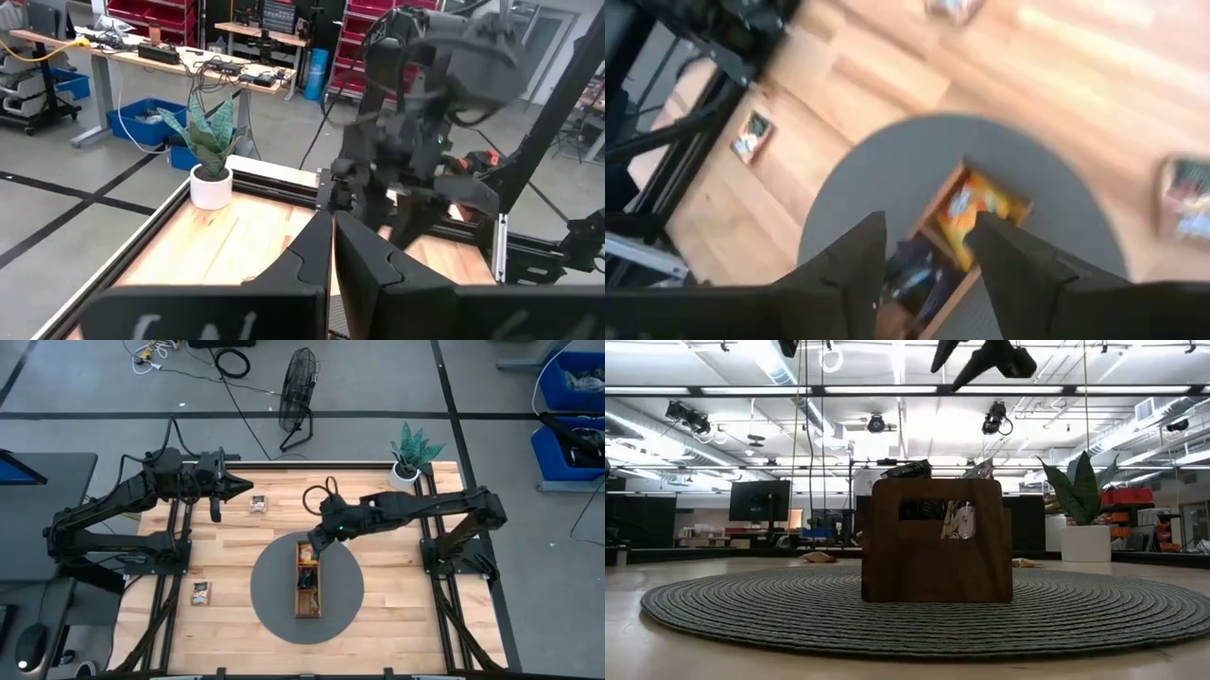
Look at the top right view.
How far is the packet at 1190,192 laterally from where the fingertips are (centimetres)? right 23.4
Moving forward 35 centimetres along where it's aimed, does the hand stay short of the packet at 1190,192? No
